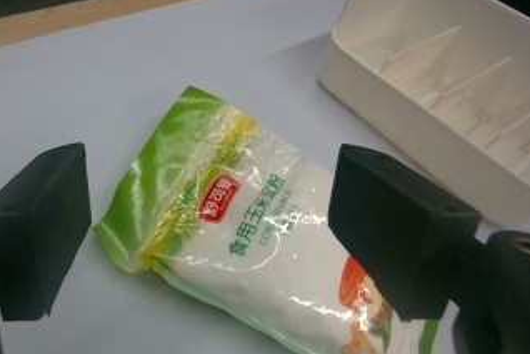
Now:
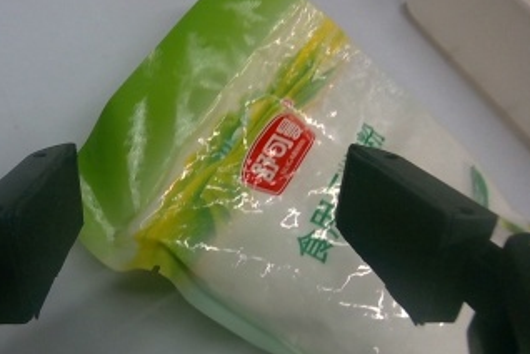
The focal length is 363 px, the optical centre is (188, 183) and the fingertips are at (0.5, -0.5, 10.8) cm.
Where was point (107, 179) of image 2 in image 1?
[123, 225]
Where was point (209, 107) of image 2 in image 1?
[176, 178]
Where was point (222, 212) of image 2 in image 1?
[186, 236]
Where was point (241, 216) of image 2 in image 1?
[197, 236]
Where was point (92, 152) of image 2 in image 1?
[113, 213]
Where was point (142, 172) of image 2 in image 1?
[142, 219]
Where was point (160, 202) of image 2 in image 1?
[152, 235]
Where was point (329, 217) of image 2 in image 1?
[246, 231]
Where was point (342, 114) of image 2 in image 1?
[257, 170]
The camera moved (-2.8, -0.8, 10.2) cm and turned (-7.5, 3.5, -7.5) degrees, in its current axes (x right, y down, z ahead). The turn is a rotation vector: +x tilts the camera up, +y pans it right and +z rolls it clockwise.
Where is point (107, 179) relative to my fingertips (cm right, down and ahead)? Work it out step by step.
In image 1: (123, 225)
Lens distortion: small, but the parallax is too slight for a reliable depth
Depth ≈ 12.3 cm
Right of the camera = (x − centre x) × depth / focal length = (107 − 188) × 12.3 / 363 = -2.7 cm
Down from the camera = (y − centre y) × depth / focal length = (179 − 183) × 12.3 / 363 = -0.1 cm
From the fingertips = (right, down, depth) − fingertips = (-2.7, -0.1, 12.3) − (0.5, -0.5, 10.8) = (-3.2, 0.4, 1.5) cm
Between the fingers? maybe
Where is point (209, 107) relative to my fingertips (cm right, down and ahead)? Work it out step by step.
In image 1: (176, 178)
Lens distortion: small
Without the rotation = (176, 178) rotated by (7.5, -3.5, 7.5) degrees = (157, 127)
Shift in x = 157 − 209 = -52 px
Pixels from centre = 157 − 188 = -31 px
Depth = (focal length × move right − pixels from centre × move ahead) / shift = (363 × (-2.8) − (-31) × 10.2) / (-52) = (-1016.4 − (-316.2)) / (-52) = -700.2 / (-52) = 13.5 cm
Right of the camera = (x − centre x) × depth / focal length = (209 − 188) × 13.5 / 363 = 0.8 cm
Down from the camera = (y − centre y) × depth / focal length = (107 − 183) × 13.5 / 363 = -2.8 cm
From the fingertips = (right, down, depth) − fingertips = (0.8, -2.8, 13.5) − (0.5, -0.5, 10.8) = (0.3, -2.3, 2.7) cm
Between the fingers? no
